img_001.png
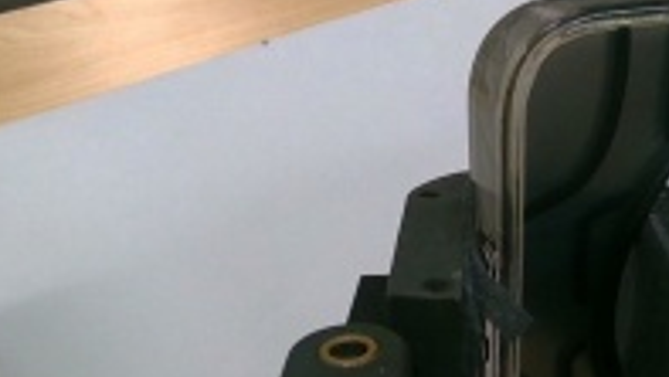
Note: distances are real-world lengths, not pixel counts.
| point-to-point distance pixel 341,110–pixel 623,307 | 31.4 centimetres |
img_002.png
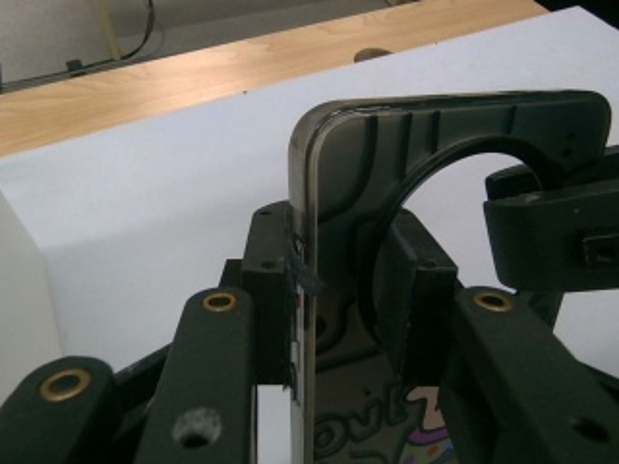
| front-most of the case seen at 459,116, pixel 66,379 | Pixel 66,379 |
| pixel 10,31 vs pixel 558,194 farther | Pixel 10,31 |
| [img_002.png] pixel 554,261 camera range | 9.6 centimetres |
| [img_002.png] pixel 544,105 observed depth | 8.6 centimetres |
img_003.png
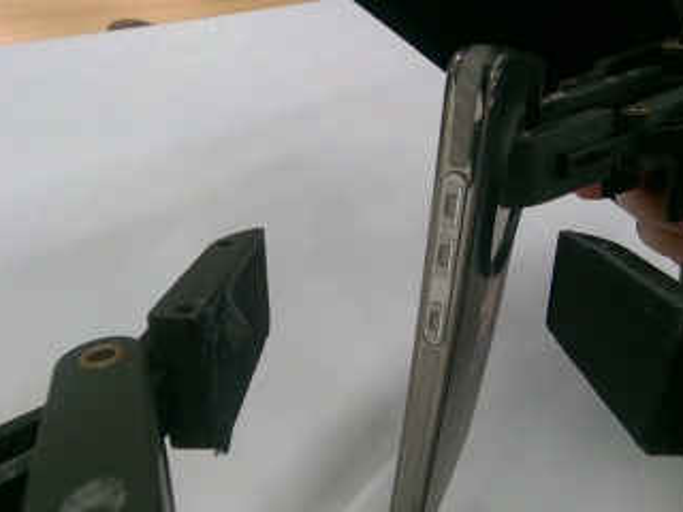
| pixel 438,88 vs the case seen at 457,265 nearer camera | The case seen at 457,265 |
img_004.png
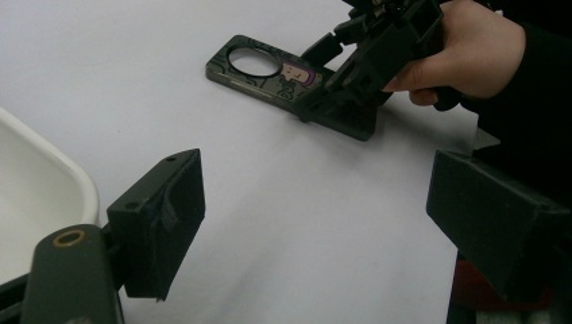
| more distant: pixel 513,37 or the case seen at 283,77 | The case seen at 283,77 |
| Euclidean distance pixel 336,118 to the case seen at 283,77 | 6.6 centimetres |
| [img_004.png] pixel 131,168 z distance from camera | 19.4 centimetres |
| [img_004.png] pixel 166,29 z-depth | 30.6 centimetres |
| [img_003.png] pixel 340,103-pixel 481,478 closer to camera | Pixel 481,478 |
